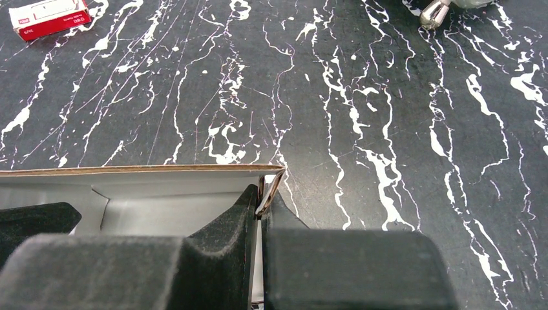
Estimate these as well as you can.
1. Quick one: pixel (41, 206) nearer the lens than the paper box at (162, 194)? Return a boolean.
true
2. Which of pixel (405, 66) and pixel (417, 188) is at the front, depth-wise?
pixel (417, 188)
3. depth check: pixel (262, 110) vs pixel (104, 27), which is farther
That's pixel (104, 27).
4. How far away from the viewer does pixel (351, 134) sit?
About 247 millimetres from the camera.
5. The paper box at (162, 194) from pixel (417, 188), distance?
196 millimetres or so.
